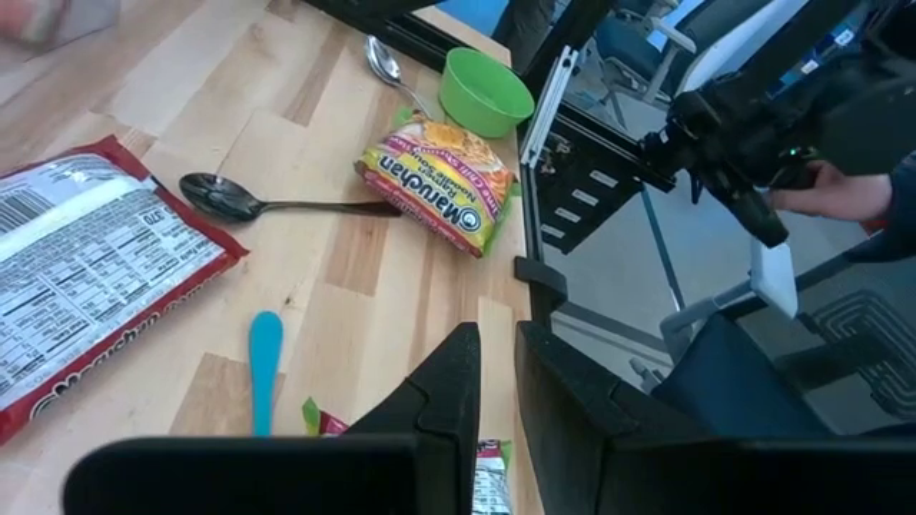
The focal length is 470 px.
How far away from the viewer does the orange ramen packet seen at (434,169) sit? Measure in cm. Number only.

39.0

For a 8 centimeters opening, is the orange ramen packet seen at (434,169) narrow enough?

no

